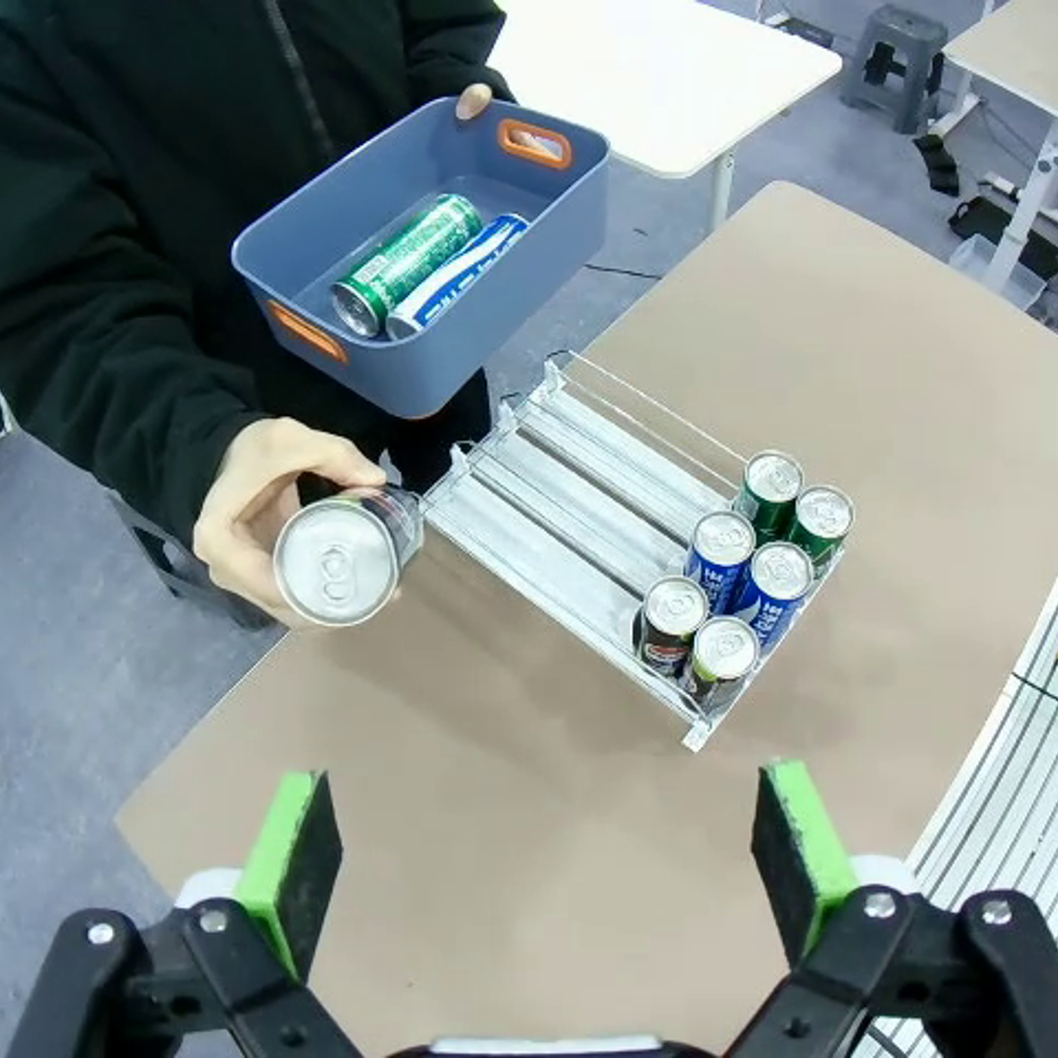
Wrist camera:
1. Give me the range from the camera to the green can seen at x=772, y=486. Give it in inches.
~25.7 inches
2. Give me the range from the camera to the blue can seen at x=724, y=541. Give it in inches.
~24.7 inches
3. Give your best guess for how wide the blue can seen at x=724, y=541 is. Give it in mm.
~46 millimeters
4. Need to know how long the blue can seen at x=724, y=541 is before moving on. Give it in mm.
~70 millimeters
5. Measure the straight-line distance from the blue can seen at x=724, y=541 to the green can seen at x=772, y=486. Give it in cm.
~7.1 centimeters
